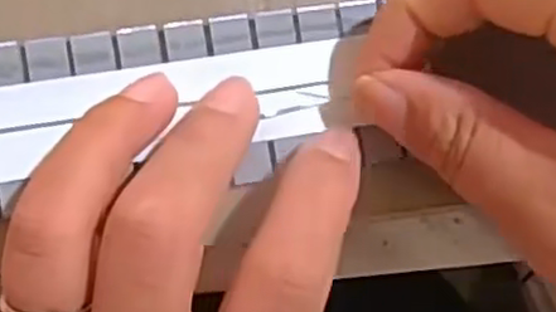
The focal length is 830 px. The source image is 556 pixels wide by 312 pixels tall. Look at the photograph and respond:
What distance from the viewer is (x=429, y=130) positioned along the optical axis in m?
0.180

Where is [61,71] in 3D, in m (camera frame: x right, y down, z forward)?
(-0.051, -0.020, 0.193)

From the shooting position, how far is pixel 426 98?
18.2 cm

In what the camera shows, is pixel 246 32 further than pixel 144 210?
Yes

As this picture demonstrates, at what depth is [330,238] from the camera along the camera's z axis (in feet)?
0.569

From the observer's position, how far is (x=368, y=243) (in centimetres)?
21.4

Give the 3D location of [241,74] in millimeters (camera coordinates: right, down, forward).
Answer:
(-9, -19, 198)

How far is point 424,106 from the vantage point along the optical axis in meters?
0.182

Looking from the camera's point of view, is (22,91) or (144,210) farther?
(22,91)

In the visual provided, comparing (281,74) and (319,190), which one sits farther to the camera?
(281,74)

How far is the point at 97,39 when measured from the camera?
195mm

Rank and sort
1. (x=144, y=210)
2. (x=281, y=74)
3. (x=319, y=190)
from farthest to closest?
1. (x=281, y=74)
2. (x=319, y=190)
3. (x=144, y=210)

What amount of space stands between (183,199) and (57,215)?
0.025 meters

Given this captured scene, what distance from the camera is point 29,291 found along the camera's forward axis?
0.162 metres

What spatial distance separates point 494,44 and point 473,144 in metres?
0.024

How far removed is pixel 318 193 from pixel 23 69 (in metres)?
0.075

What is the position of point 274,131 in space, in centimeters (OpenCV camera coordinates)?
(-0.1, -0.6, 19.9)

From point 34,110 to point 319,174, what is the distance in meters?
0.067

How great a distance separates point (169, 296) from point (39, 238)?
28mm

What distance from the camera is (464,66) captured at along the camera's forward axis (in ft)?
0.610

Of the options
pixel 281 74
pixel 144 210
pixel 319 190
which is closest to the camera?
pixel 144 210

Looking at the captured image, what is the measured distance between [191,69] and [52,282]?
62mm

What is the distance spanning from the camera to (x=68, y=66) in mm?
193
